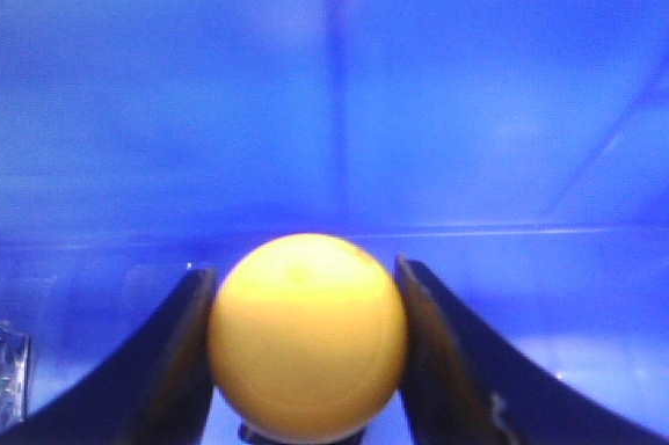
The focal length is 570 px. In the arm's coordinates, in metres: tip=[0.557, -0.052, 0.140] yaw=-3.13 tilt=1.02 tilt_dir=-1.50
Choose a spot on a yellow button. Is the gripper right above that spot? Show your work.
Yellow button: at (306, 328)
Spot straight below the gripper: (305, 308)
Gap right in the picture ≈ 0.002 m
Gap up in the picture ≈ -0.010 m
Picture right, in the arm's axes = (cos(yaw), sin(yaw)) = (cos(-3.13), sin(-3.13)) = (-1.000, -0.012)
Picture up, in the arm's axes = (-sin(yaw), cos(yaw)) = (0.012, -1.000)
Move = gap right · picture right + gap up · picture up = 0.002 · (-1.000, -0.012) + (-0.010) · (0.012, -1.000) = (-0.002, 0.010) m
New position = tip + move = (0.557, -0.052) + (-0.002, 0.010) = (0.555, -0.042) m
Length of the move = √((-0.002)² + 0.010²) = 0.010 m
Lined up (within 0.02 m)? 0.010 < 0.02, so yes
